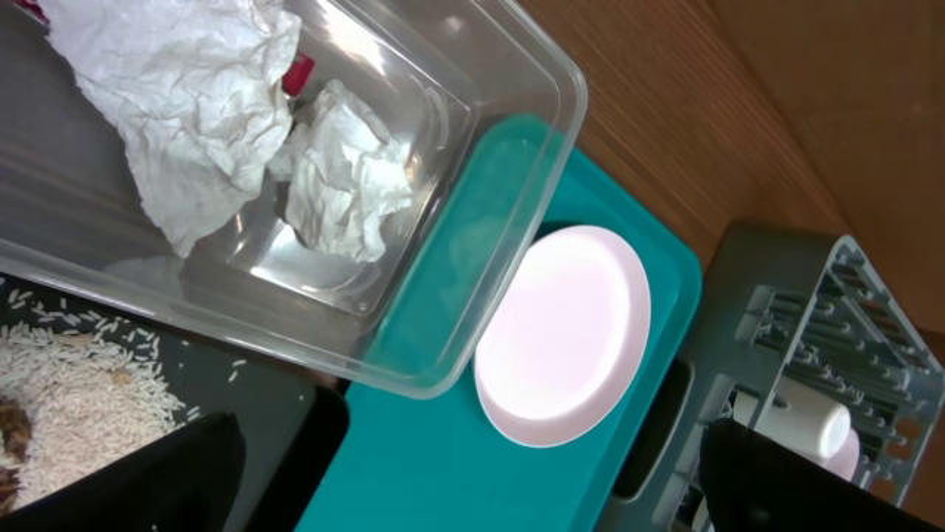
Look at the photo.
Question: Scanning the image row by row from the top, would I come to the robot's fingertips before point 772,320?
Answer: no

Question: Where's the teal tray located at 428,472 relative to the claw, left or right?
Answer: left

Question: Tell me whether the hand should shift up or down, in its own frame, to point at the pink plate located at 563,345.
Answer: down

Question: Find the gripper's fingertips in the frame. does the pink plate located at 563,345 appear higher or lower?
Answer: higher

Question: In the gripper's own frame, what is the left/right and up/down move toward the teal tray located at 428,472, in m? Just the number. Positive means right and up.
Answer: [-0.034, -0.232]

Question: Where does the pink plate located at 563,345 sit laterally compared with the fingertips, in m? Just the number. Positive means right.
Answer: 0.079

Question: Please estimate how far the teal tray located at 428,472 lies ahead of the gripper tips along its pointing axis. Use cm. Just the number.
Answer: 19.1

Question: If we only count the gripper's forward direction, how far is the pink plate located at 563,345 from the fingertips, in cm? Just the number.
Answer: 27.5

